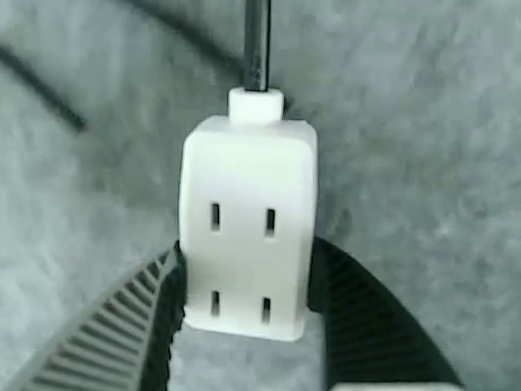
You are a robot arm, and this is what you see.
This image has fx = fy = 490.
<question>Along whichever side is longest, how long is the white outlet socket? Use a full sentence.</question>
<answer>The length of the white outlet socket is about 5.6 centimetres.</answer>
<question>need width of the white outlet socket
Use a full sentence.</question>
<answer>Side to side, the width of the white outlet socket is about 3.0 centimetres.</answer>
